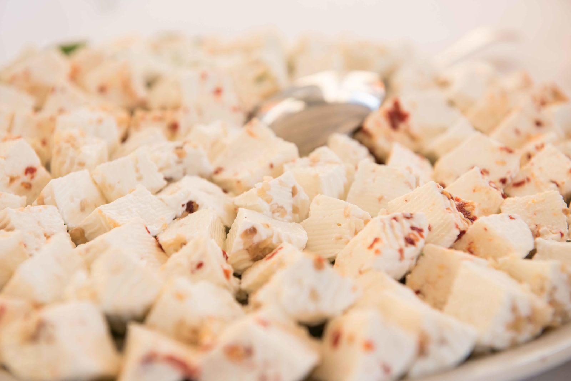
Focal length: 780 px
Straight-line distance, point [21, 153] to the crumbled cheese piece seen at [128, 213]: 4.3cm.
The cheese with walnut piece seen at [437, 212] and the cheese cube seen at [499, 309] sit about 3.5cm from each other.
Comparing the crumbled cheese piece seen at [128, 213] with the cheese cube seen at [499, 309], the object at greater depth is the crumbled cheese piece.
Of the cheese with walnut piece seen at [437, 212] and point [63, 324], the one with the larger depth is the cheese with walnut piece seen at [437, 212].
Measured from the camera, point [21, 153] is 22.6cm away.
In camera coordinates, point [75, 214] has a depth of 21.6cm.
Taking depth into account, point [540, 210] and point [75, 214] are 12.7cm apart.
